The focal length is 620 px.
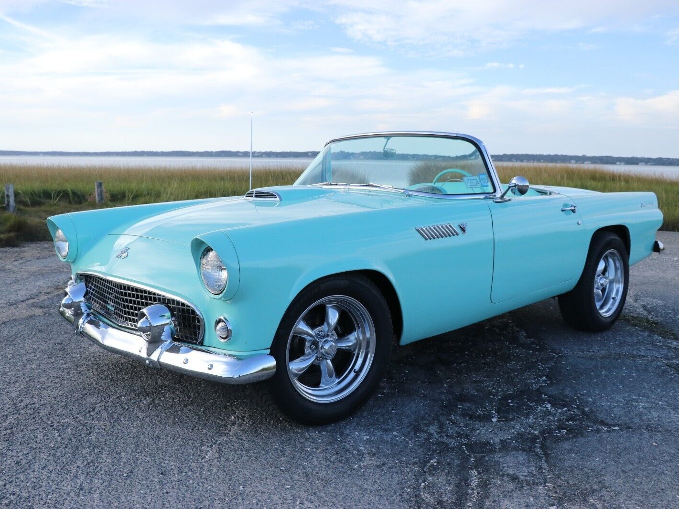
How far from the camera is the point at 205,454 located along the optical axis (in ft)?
8.57

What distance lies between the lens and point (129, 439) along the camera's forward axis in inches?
108

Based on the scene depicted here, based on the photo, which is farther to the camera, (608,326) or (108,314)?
(608,326)

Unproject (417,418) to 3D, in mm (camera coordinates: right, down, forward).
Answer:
(377, 790, 2999)

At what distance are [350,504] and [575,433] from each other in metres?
1.21

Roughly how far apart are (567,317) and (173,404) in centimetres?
289

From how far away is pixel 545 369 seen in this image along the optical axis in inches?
147

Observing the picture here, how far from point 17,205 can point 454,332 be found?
10.5m

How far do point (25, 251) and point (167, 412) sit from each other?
228 inches

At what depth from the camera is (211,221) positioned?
313 cm

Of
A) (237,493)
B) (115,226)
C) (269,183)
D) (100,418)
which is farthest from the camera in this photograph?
(269,183)

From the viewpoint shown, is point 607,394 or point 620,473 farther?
point 607,394

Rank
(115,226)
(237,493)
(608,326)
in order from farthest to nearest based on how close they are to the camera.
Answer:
(608,326) > (115,226) > (237,493)

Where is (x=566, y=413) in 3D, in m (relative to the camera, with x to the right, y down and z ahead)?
(1.13, 0.79, 3.09)

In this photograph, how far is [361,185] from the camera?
397cm

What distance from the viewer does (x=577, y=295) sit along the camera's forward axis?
4373 mm

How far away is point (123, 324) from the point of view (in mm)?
3018

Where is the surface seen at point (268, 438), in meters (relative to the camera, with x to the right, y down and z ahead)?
(-0.31, 0.82, 2.77)

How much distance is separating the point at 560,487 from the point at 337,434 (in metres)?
0.97

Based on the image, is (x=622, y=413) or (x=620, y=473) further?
(x=622, y=413)

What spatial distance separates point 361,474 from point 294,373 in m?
0.58

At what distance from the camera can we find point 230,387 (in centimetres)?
330

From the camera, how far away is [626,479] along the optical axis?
8.04 feet
